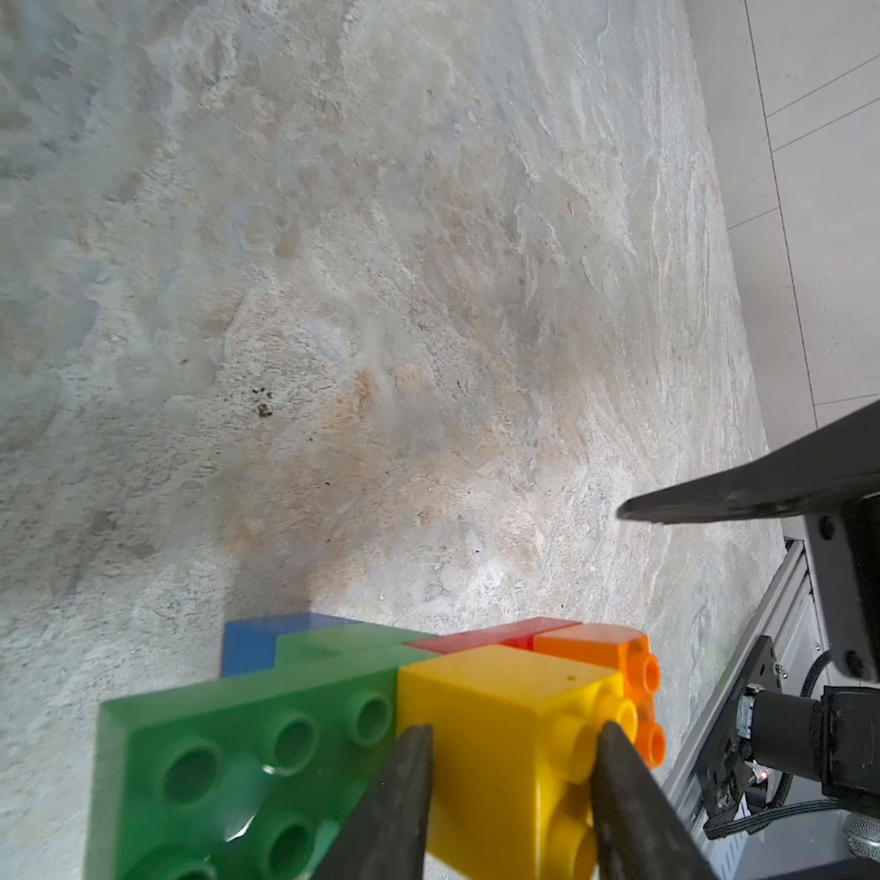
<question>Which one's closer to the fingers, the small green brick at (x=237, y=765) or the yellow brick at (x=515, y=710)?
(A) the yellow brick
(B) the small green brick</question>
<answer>(A)</answer>
